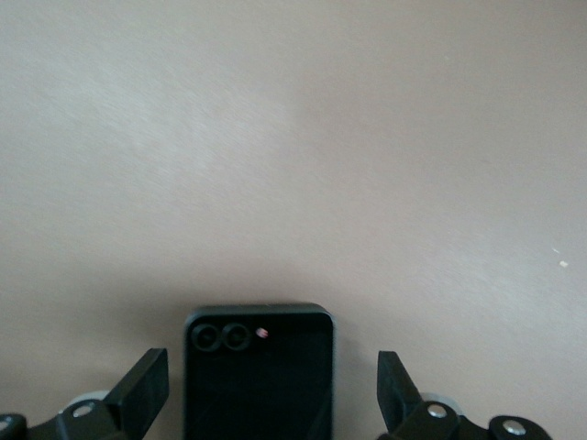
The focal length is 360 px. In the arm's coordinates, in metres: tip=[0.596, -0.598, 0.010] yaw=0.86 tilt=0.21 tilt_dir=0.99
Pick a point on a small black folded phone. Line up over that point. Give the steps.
Small black folded phone: at (260, 377)
Spot straight below the gripper: (274, 358)
Offset right in the picture: about -0.006 m
Offset up in the picture: about -0.007 m
Picture right, in the arm's axes = (cos(yaw), sin(yaw)) = (cos(0.86), sin(0.86)) = (0.652, 0.758)
Picture up, in the arm's axes = (-sin(yaw), cos(yaw)) = (-0.758, 0.652)
Move = offset right * picture right + offset up * picture up = -0.006 * (0.652, 0.758) + (-0.007) * (-0.758, 0.652) = (0.001, -0.009) m
Target = tip + move = (0.596, -0.598) + (0.001, -0.009) = (0.597, -0.607) m
Distance to move = sqrt(0.001^2 + (-0.009)^2) = 0.009 m
Lined up before the move (within 0.02 m)? 0.009 < 0.02, so yes
